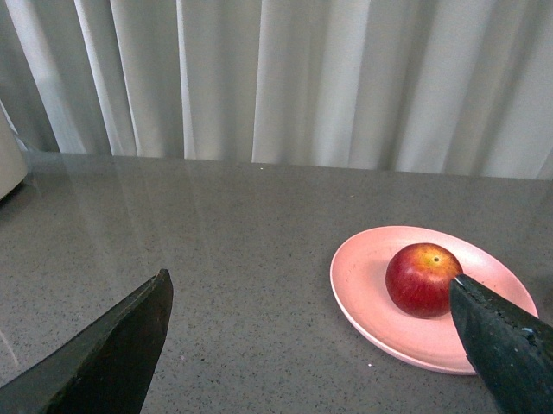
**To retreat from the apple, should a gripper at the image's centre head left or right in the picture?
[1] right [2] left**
[2]

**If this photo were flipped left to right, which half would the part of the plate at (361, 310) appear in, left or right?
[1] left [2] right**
[1]

